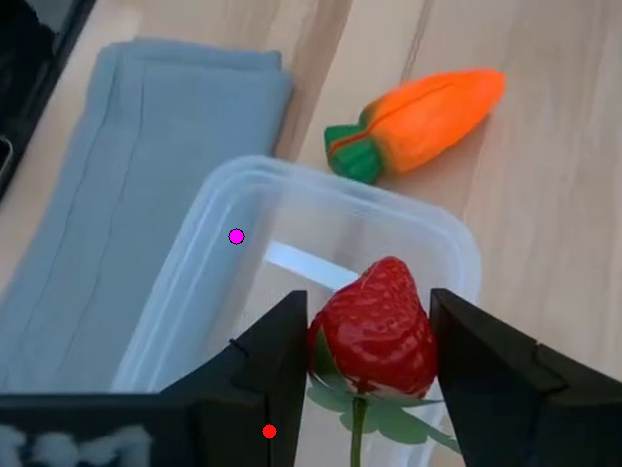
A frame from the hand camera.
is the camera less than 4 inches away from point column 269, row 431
Yes
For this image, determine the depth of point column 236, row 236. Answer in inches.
Approximately 8.3 inches
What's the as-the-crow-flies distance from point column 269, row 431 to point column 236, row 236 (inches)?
Approximately 6.1 inches
